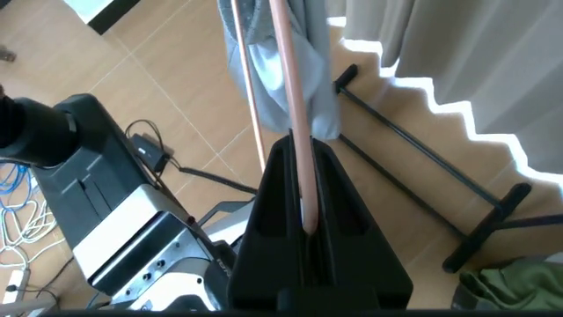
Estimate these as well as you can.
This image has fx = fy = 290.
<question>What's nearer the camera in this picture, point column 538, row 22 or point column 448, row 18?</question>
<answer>point column 538, row 22</answer>
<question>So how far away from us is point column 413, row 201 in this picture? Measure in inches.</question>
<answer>approximately 38.6 inches</answer>
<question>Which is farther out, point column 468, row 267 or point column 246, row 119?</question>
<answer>point column 246, row 119</answer>
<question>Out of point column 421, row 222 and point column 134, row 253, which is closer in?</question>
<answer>point column 134, row 253</answer>
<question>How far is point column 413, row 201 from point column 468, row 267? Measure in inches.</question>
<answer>approximately 10.2 inches</answer>
